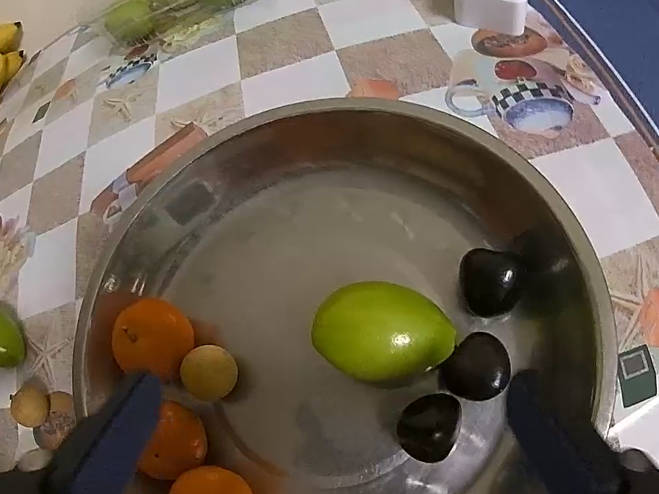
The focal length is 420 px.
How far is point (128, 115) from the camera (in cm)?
27.5
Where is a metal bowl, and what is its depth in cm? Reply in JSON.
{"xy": [304, 200], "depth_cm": 20.9}
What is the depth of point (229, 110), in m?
0.25
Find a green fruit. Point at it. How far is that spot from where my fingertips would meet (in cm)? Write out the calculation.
Where the fingertips would meet: pixel (333, 369), depth ≈ 12.9 cm
Green fruit: pixel (379, 331), depth ≈ 14.5 cm
Forward = object depth - fingertip depth = 14.5 - 12.9 = 1.6 cm
Right of the fingertips ≈ 1.6 cm
Down from the fingertips ≈ -0.9 cm
Distance = √(forward² + right² + down²) = √(1.6² + 1.6² + (-0.9)²) = 2.4 cm
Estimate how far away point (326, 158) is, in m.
0.21
